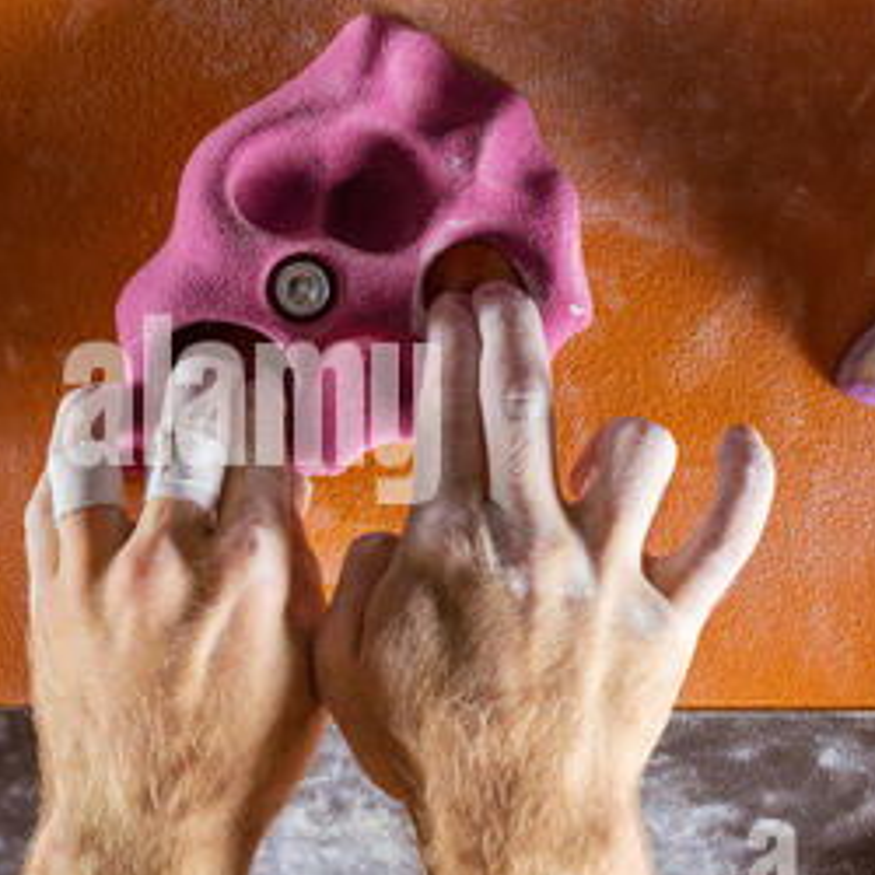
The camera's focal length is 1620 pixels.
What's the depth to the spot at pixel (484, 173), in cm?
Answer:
46.9 cm.
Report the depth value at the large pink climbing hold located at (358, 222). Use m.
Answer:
Around 0.492 m.
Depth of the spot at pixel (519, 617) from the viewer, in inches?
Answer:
The depth is 14.9 in.
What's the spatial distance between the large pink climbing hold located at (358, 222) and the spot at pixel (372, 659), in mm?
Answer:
approx 160 mm
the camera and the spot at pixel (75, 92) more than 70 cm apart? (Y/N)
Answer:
N
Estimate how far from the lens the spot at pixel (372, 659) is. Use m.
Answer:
Depth: 0.386 m.
